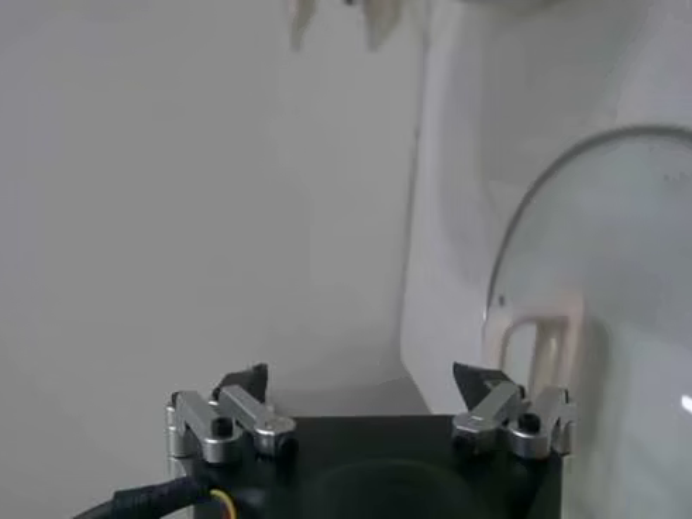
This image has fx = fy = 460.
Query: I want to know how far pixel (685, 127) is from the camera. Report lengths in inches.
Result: Its depth is about 9.0 in.
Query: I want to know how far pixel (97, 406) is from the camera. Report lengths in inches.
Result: Its depth is about 27.8 in.
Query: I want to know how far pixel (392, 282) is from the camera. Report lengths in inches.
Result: Its depth is about 28.6 in.
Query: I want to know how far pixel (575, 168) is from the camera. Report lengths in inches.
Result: Its depth is about 12.3 in.
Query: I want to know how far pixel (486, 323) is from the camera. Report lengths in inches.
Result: Its depth is about 16.9 in.
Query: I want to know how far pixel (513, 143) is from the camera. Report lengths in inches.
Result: Its depth is about 15.6 in.
